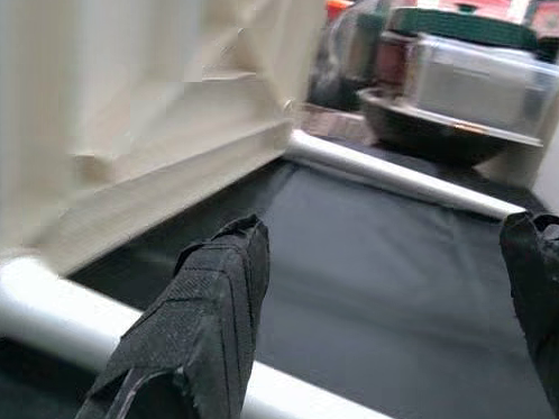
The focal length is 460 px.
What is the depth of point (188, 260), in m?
0.081
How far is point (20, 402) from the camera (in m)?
0.241
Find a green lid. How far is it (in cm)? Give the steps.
Position in the image: (469, 27)
Edges: (391, 17), (535, 38)
Apparent span = sqrt((535 - 391)^2 + (38 - 17)^2) = 146 px
True span ≈ 30.5 cm
Distance = focal length * true span / apparent span = 460 * 30.5 / 146 = 96.1 cm
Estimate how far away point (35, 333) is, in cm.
25.6
